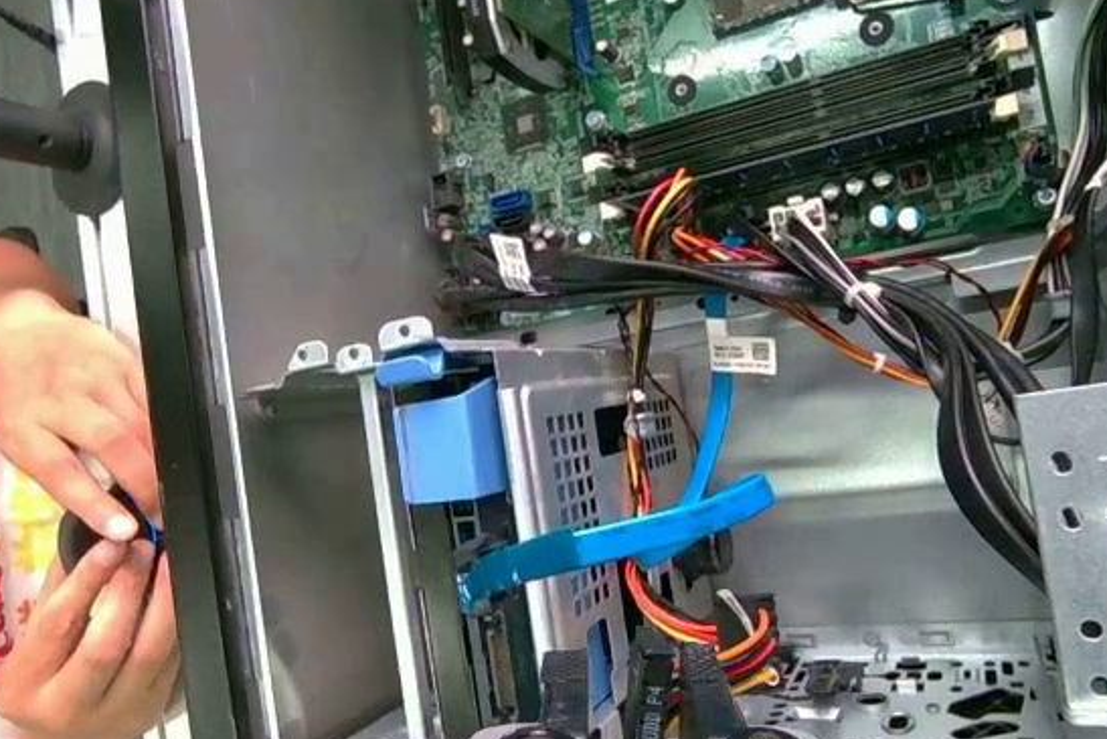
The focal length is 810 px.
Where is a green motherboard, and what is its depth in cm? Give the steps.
Pixel: (778, 37)
Edges: (428, 65), (1039, 65)
Apparent span = 1039 - 428 = 611 px
Real span: about 25.1 cm
Depth = focal length * real span / apparent span = 810 * 25.1 / 611 = 33.3 cm
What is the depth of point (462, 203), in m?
0.363
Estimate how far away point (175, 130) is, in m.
0.228
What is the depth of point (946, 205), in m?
0.280
